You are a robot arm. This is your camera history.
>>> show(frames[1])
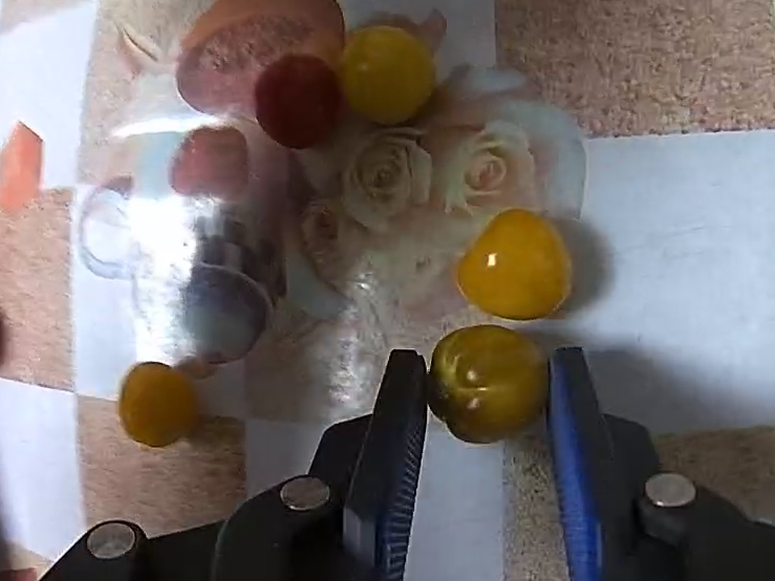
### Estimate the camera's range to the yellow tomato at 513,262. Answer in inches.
About 4.8 in

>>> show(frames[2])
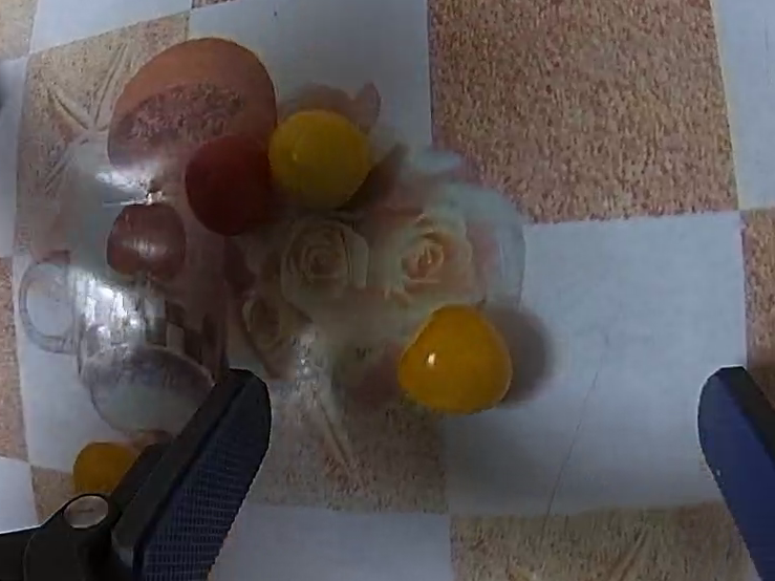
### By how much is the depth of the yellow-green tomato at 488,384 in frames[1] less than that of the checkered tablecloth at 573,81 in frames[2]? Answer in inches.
1.1 in

